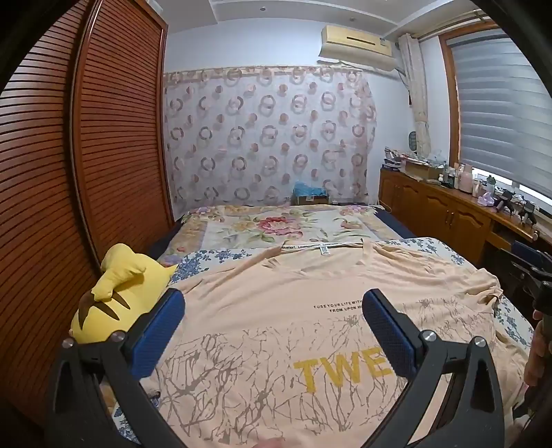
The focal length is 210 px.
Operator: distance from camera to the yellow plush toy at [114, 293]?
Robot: About 41.3 centimeters.
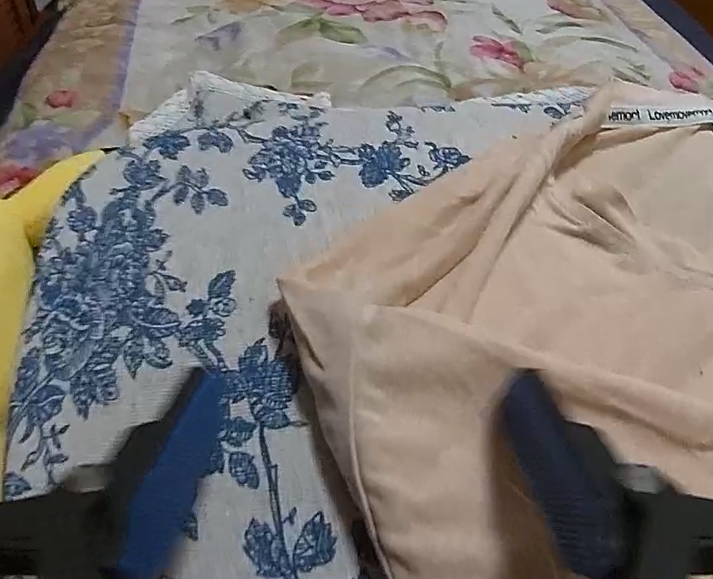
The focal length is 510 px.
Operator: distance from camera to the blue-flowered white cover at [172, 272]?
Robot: About 15.1 centimeters.
